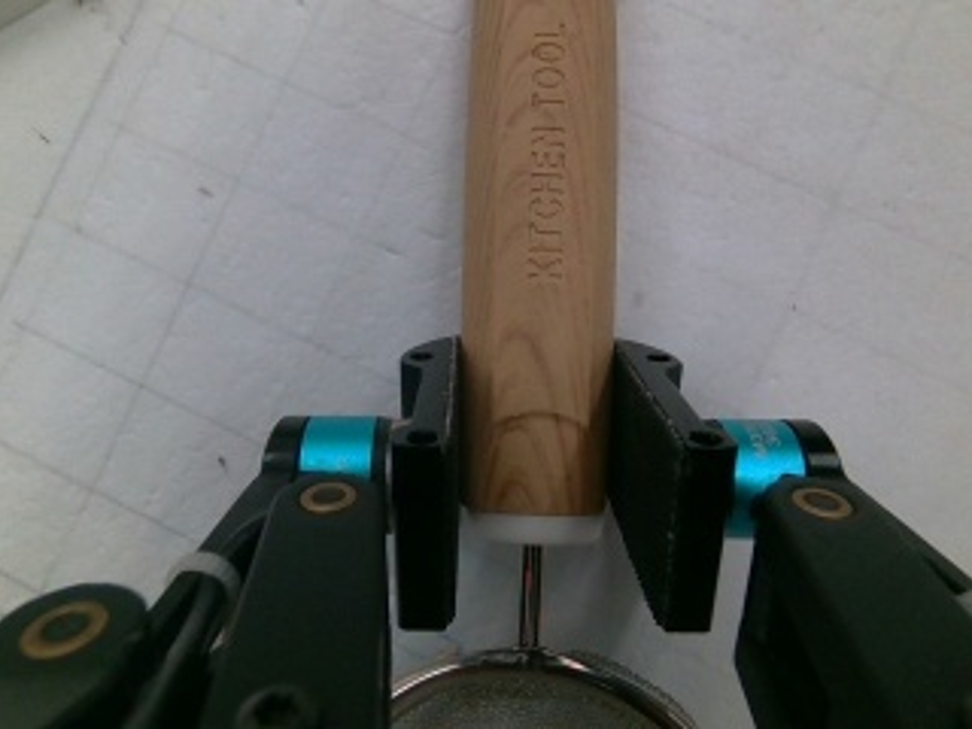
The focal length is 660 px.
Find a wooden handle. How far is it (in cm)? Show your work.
Position in the image: (545, 98)
Edge pixels: (466, 255), (612, 259)
Span in the image = √((612 - 466)² + (259 - 255)²) = 146 px
Real span ≈ 1.9 cm
Depth = focal length × real span / span in the image = 660 × 1.9 / 146 = 8.6 cm
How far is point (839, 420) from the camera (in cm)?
10.9
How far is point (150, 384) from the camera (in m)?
0.11
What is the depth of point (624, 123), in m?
0.11
